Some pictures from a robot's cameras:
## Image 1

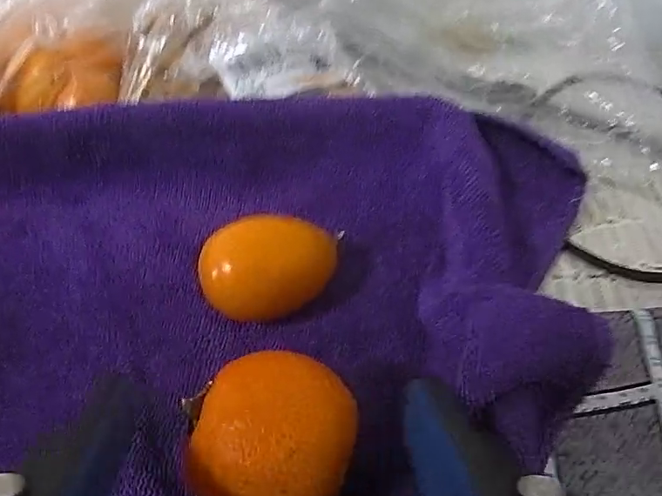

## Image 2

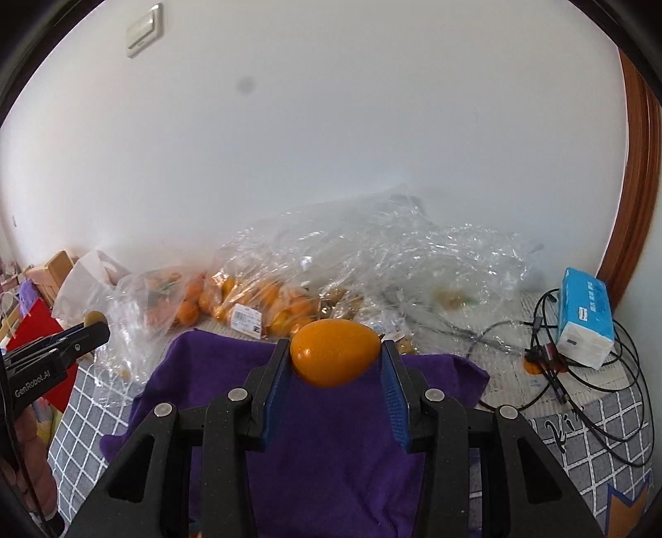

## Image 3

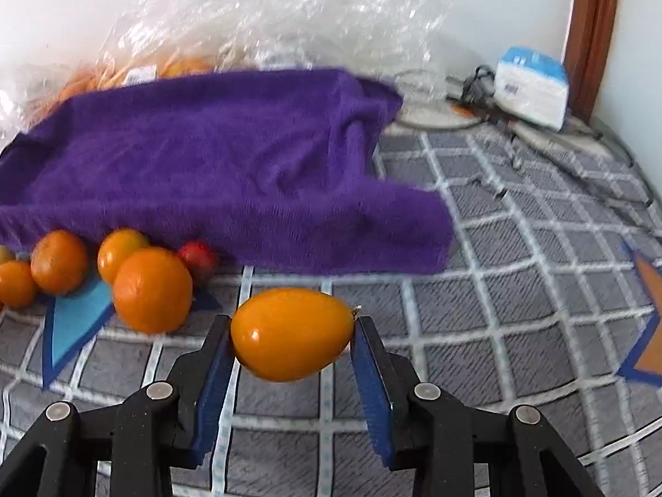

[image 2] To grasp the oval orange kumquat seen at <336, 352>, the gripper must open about 40 millimeters.
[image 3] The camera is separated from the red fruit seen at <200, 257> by 177 millimeters.
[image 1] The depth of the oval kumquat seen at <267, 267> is 150 millimeters.
